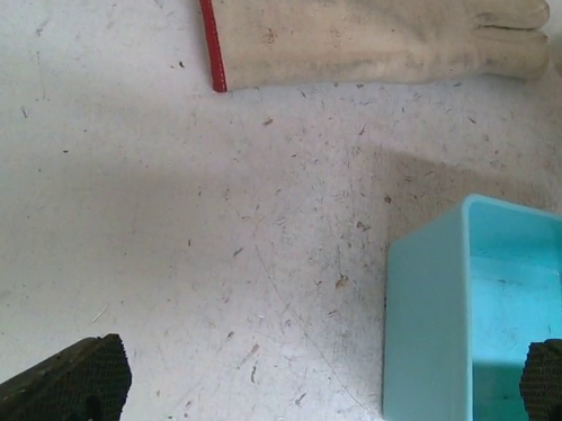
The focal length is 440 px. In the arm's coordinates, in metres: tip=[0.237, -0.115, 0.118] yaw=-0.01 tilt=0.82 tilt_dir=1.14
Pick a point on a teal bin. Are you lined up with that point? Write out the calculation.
Teal bin: at (498, 277)
Where the gripper would land if lowered straight down: (228, 352)
Error right in the image: about 0.158 m
Error up in the image: about 0.041 m
Image right, in the arm's axes = (cos(yaw), sin(yaw)) = (cos(-0.01), sin(-0.01)) = (1.000, -0.010)
Image up, in the arm's axes = (-sin(yaw), cos(yaw)) = (0.010, 1.000)
Move = error right * image right + error up * image up = 0.158 * (1.000, -0.010) + 0.041 * (0.010, 1.000) = (0.158, 0.039) m
Target = tip + move = (0.237, -0.115) + (0.158, 0.039) = (0.395, -0.076) m
Distance to move = sqrt(0.158^2 + 0.039^2) = 0.163 m
Lined up (within 0.02 m)? 0.163 >= 0.02, so no
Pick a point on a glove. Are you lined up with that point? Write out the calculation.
Glove: at (303, 8)
Where the gripper would land if lowered straight down: (228, 352)
Error right in the image: about 0.024 m
Error up in the image: about 0.175 m
Image right, in the arm's axes = (cos(yaw), sin(yaw)) = (cos(-0.01), sin(-0.01)) = (1.000, -0.010)
Image up, in the arm's axes = (-sin(yaw), cos(yaw)) = (0.010, 1.000)
Move = error right * image right + error up * image up = 0.024 * (1.000, -0.010) + 0.175 * (0.010, 1.000) = (0.026, 0.175) m
Target = tip + move = (0.237, -0.115) + (0.026, 0.175) = (0.263, 0.060) m
Distance to move = sqrt(0.026^2 + 0.175^2) = 0.177 m
Lined up (within 0.02 m)? 0.177 >= 0.02, so no
